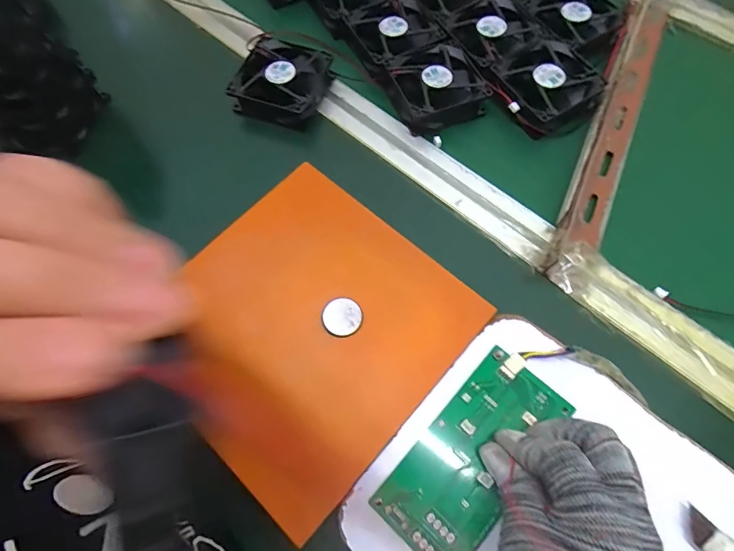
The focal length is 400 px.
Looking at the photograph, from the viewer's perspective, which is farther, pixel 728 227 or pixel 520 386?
pixel 728 227

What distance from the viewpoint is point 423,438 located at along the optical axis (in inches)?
10.44

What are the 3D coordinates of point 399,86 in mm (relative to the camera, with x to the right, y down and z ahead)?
(31, -180, 381)

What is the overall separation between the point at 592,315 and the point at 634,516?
15.6 centimetres

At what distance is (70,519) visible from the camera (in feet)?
0.597

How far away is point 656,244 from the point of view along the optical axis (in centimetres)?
46.7

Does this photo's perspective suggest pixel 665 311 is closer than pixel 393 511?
No

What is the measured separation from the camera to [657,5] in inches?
16.90

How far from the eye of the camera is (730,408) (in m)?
0.282

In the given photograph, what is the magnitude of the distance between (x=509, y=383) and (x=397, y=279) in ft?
0.351

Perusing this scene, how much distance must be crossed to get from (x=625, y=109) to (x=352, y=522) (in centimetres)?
42.5

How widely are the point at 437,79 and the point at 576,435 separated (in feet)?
1.037

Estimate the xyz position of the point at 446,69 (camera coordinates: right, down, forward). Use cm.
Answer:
(7.5, -19.4, 37.6)

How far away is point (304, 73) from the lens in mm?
387

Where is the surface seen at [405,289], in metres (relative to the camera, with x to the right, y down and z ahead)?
(0.029, 0.011, 0.303)

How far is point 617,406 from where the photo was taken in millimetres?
268

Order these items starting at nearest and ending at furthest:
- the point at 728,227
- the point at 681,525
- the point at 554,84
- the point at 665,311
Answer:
the point at 681,525
the point at 665,311
the point at 554,84
the point at 728,227

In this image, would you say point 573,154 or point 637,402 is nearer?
point 637,402

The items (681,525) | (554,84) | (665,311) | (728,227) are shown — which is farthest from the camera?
(728,227)

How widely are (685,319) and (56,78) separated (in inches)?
22.23

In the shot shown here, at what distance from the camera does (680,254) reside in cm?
46.2

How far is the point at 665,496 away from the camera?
24.4 centimetres

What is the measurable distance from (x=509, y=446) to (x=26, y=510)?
24.4 centimetres
